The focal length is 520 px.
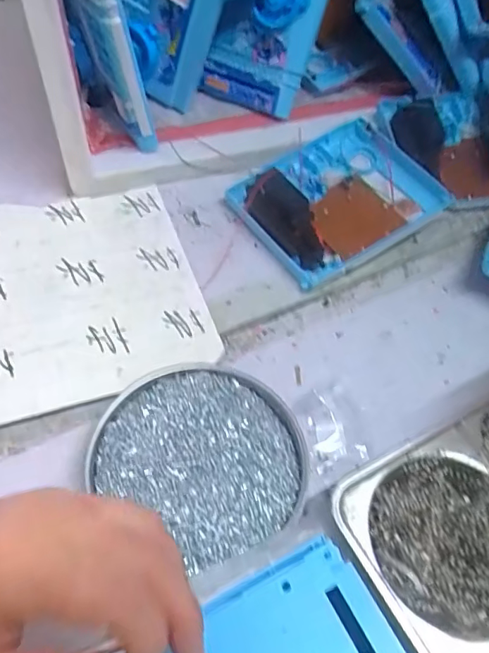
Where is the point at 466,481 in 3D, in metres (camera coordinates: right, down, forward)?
(0.136, 0.095, 0.317)

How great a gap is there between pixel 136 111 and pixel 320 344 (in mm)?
261

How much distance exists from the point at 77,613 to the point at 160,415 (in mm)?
174

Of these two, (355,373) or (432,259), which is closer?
(355,373)

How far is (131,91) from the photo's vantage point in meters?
0.440

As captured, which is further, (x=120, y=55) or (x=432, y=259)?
(x=432, y=259)

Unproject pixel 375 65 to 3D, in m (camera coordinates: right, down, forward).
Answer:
(0.146, -0.291, 0.580)

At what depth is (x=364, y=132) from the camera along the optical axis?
1.671ft

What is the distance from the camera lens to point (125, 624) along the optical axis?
0.178 meters

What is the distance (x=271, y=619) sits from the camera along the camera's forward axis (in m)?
0.243

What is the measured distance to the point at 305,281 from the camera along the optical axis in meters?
0.435

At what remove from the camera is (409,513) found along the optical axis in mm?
302

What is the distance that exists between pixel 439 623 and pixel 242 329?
9.17 inches

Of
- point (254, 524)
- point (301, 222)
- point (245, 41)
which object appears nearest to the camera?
point (254, 524)

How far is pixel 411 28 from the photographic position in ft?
1.715

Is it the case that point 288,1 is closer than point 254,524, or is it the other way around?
point 254,524

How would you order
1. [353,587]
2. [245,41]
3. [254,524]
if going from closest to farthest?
[353,587]
[254,524]
[245,41]

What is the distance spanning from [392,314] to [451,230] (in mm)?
127

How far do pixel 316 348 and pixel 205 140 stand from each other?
0.246 m

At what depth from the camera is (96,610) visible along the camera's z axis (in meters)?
0.176

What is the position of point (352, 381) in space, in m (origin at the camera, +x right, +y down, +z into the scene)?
(0.083, 0.042, 0.397)

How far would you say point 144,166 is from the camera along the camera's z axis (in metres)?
0.489

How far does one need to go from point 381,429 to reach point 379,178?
0.245 metres
